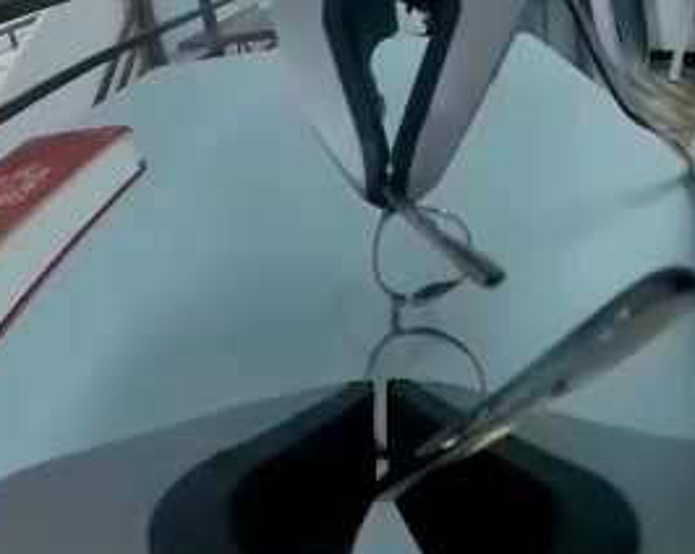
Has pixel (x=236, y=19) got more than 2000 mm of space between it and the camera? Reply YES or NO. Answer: NO
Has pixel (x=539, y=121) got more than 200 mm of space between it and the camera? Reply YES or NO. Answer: YES
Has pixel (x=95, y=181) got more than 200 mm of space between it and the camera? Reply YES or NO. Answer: YES
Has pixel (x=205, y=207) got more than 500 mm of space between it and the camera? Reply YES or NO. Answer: NO
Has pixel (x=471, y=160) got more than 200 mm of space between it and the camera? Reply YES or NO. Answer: YES
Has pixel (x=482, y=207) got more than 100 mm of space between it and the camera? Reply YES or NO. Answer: YES
